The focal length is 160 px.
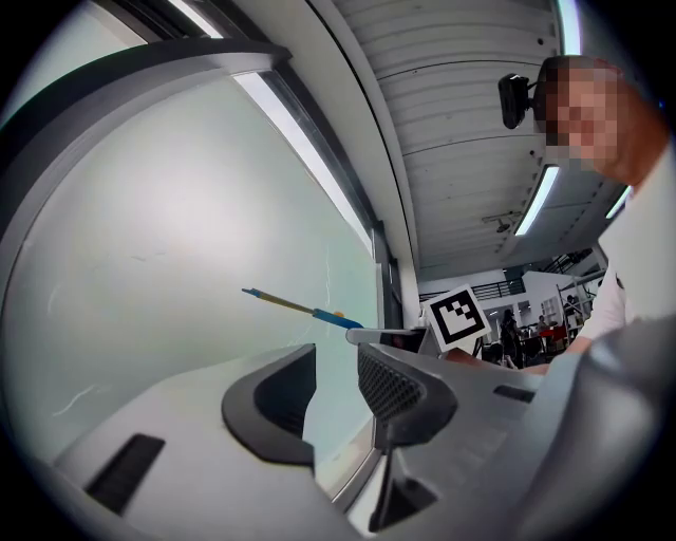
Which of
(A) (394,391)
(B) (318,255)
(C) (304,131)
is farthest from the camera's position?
(C) (304,131)

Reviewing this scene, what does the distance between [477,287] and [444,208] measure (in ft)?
8.15

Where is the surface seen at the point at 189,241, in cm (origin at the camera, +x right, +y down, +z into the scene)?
(-27.6, -5.0, 24.0)

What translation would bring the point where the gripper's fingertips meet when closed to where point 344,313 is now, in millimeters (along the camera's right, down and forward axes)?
(40, 169, 650)

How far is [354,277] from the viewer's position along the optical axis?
37.60 inches

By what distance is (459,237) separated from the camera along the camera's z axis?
7.398 feet

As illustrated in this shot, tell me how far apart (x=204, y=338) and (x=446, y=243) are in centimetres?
317.0

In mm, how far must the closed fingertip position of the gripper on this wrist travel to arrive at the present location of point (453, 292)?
154

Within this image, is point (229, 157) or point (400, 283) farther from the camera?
point (400, 283)

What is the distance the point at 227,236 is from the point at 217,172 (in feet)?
0.53

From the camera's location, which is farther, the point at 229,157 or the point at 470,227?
the point at 470,227

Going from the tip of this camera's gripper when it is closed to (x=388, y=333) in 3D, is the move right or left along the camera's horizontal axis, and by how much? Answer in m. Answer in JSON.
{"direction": "right", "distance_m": 0.064}

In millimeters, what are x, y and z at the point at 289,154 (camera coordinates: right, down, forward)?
(-186, -469, 571)

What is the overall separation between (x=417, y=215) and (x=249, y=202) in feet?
7.07

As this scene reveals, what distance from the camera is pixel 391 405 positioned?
63 millimetres

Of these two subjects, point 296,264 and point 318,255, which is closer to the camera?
point 296,264

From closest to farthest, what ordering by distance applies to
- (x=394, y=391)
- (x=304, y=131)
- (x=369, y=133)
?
(x=394, y=391) < (x=304, y=131) < (x=369, y=133)

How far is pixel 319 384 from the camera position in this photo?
0.49 m

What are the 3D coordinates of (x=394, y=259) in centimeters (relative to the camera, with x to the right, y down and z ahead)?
(96.0, -13.5, 248.6)

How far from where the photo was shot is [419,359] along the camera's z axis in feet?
0.22

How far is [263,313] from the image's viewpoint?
1.211 feet

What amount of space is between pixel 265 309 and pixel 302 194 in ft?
1.53

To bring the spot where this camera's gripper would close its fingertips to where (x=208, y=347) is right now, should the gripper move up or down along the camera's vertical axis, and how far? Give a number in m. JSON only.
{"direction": "down", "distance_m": 0.097}

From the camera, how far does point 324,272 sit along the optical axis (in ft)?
2.19

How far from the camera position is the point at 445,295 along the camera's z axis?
17.4 centimetres

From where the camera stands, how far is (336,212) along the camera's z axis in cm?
89.1

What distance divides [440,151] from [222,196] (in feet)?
5.95
